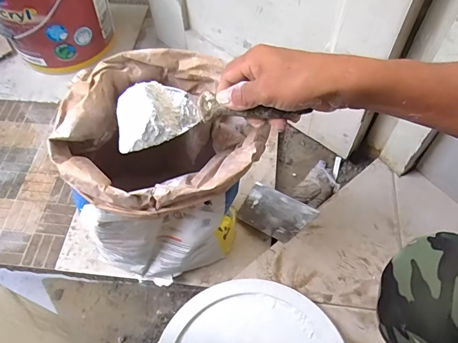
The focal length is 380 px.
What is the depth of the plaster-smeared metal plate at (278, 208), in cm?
74.2
